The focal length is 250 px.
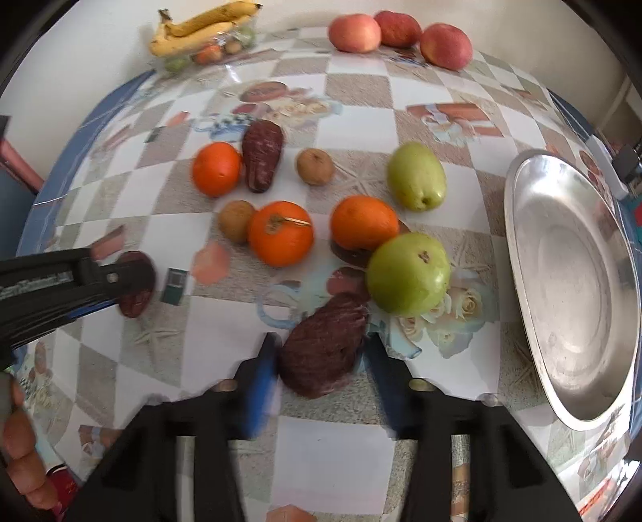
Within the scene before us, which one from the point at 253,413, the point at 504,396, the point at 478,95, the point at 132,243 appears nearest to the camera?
the point at 253,413

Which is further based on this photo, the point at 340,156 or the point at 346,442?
the point at 340,156

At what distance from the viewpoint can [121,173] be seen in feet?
0.639

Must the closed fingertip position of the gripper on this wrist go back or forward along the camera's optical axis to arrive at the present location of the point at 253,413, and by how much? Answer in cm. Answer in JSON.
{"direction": "back", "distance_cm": 6.1}

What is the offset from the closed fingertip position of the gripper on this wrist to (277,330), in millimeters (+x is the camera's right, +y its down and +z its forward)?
(-25, -6, 6)

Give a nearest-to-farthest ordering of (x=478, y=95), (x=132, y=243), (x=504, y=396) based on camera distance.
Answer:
(x=504, y=396) → (x=132, y=243) → (x=478, y=95)

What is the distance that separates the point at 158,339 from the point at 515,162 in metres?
0.285

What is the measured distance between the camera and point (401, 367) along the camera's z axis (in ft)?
0.285

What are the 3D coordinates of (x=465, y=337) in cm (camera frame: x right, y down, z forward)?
(8.8, 3.7, 12.7)

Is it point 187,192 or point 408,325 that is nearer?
point 408,325

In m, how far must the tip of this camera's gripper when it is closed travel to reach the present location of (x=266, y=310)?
0.038

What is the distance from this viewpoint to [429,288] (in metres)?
0.093

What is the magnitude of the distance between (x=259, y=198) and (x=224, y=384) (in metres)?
0.128

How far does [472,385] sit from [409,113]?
22.5cm

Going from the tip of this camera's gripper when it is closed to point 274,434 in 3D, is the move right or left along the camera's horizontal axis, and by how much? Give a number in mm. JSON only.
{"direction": "left", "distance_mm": 27}

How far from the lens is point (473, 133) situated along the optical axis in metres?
0.171

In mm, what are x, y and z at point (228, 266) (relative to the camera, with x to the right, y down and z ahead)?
(-58, -6, 150)

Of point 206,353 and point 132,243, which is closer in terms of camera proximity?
point 206,353

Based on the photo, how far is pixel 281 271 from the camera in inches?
5.76

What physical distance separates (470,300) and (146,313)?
22.0 centimetres

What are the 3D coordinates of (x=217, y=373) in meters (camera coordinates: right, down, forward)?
(-0.061, 0.058, 0.130)

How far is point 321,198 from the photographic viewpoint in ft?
0.525

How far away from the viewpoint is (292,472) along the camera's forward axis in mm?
109

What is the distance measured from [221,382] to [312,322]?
0.052 meters

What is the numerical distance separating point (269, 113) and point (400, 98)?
128 millimetres

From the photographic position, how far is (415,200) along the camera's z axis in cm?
12.8

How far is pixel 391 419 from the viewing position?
0.067 meters
